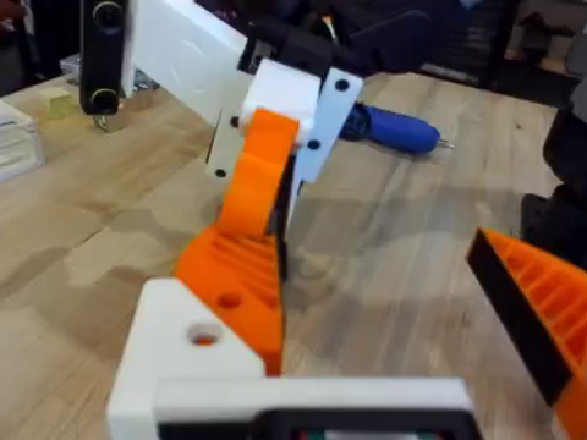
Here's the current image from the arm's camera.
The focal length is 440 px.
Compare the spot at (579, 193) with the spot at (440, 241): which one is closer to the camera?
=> the spot at (579, 193)
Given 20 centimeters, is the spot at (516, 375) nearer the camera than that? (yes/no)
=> no
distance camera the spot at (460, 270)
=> approximately 44.5 centimeters
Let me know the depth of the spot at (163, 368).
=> approximately 9.4 centimeters
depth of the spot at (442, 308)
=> approximately 40.0 centimeters
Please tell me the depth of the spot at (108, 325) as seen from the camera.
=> approximately 33.1 centimeters
